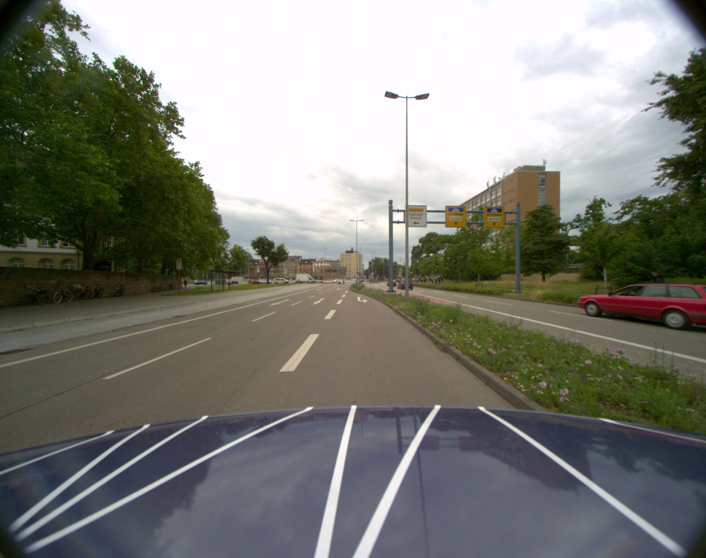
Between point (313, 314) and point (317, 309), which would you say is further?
point (317, 309)

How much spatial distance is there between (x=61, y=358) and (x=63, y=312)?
32.9ft

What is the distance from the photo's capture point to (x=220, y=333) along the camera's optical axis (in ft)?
27.9

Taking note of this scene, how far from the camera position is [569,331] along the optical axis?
760cm

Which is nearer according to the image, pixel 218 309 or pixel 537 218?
pixel 218 309

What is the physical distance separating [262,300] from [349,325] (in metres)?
14.9

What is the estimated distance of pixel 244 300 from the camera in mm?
21749

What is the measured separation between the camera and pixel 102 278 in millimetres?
20342

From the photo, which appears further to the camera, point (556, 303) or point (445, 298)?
point (445, 298)

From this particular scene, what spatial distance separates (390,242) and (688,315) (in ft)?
48.6

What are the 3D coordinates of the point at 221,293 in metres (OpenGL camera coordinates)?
(-14.21, -1.30, -26.48)

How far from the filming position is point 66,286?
1700cm

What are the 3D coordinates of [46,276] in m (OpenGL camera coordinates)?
(-19.32, 0.30, -15.55)

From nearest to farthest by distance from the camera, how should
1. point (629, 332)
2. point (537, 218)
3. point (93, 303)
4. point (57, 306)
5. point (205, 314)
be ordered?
point (629, 332) < point (205, 314) < point (57, 306) < point (93, 303) < point (537, 218)

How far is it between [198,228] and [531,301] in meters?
30.9

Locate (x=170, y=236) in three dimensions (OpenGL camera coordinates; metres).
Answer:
(-16.93, 4.14, -22.89)

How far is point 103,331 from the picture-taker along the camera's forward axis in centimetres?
942

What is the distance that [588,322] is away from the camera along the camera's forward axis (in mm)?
9484

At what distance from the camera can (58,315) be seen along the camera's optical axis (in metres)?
11.7

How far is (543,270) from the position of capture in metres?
32.9

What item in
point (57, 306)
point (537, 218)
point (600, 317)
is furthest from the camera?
point (537, 218)

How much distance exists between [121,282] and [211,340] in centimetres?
2334

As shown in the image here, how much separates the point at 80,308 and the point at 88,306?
5.16 ft
